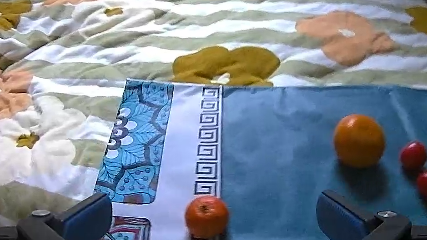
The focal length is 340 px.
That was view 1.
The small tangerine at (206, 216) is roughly 3.8cm across.
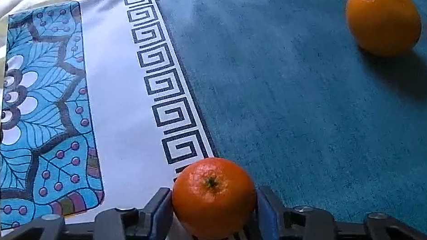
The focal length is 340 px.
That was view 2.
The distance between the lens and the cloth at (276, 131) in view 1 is 38.5cm.
